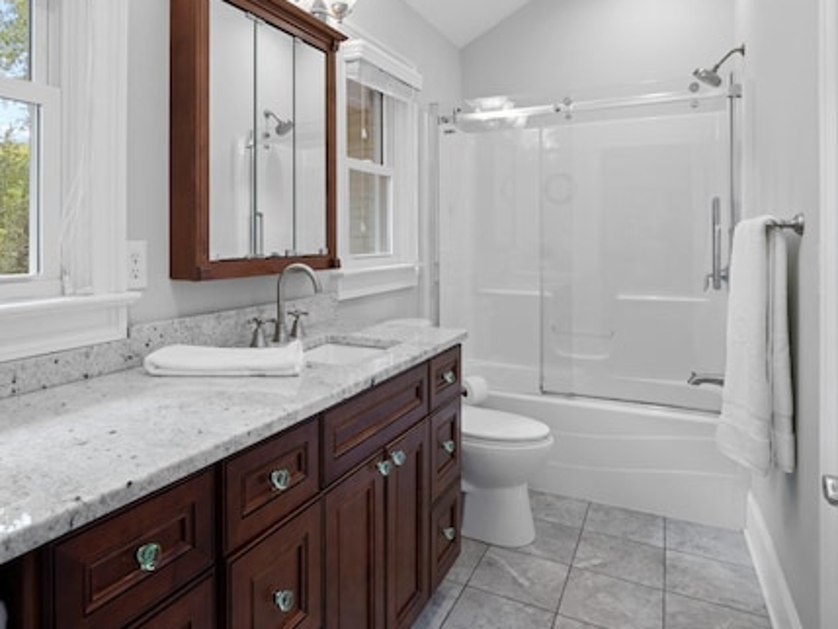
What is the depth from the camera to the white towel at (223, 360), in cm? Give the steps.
Edge pixels: (143, 363), (305, 358)
True size across the line of sight ~ 39.3 cm
Apparent size = sqrt((305 - 143)**2 + (363 - 358)**2) = 162 px
Focal length ~ 600 px
Depth = focal length * true size / apparent size = 600 * 39.3 / 162 = 145.6 cm
